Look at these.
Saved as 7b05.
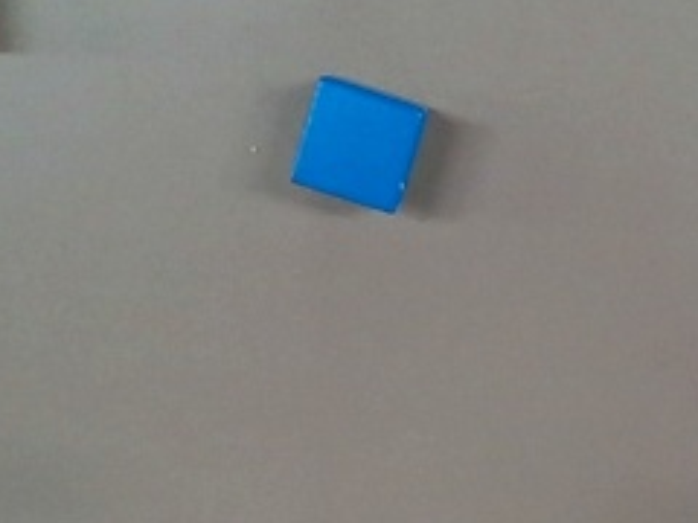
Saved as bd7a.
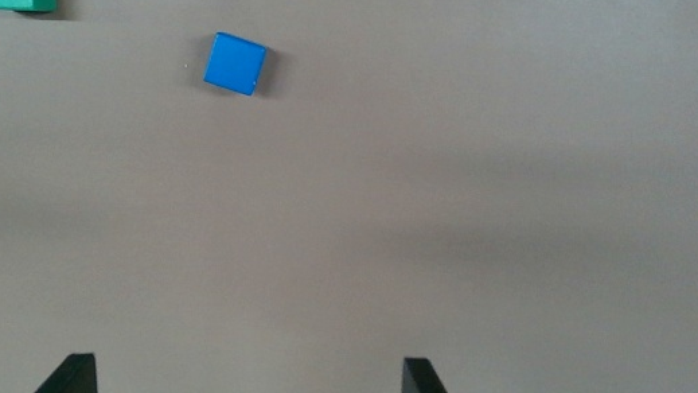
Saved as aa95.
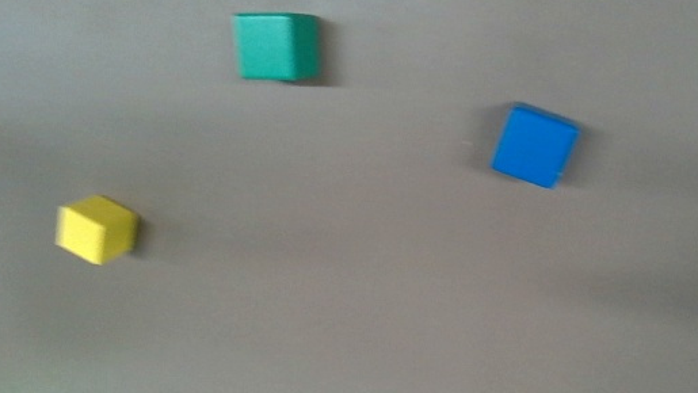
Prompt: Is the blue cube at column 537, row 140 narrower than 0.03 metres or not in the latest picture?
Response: No.

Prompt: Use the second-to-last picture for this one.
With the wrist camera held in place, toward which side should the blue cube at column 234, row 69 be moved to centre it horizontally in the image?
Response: right

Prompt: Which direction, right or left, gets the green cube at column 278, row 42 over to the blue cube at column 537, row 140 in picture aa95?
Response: right

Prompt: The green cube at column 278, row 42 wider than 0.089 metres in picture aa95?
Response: No.

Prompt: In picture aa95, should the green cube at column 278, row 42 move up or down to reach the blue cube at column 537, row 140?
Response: down

